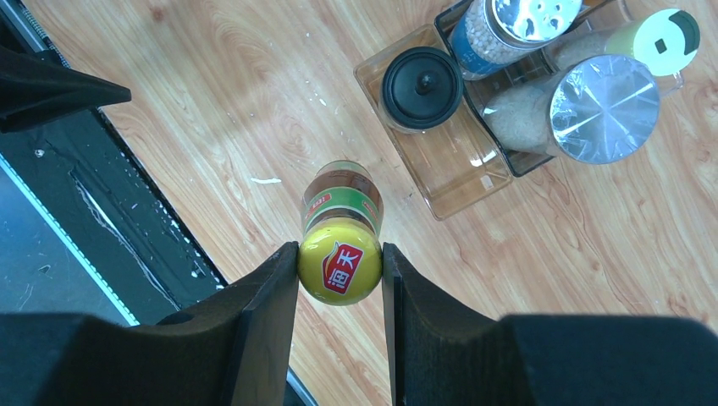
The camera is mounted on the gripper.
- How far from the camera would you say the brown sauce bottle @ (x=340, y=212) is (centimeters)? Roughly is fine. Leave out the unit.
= 15
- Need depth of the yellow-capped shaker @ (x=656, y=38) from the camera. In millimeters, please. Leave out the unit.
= 261
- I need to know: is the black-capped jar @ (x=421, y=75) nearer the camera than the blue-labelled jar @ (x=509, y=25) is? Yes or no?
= no
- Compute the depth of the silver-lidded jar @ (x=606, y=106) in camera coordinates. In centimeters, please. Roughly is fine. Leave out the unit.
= 23
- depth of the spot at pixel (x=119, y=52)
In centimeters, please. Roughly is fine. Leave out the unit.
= 39
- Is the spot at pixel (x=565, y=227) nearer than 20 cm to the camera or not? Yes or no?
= no
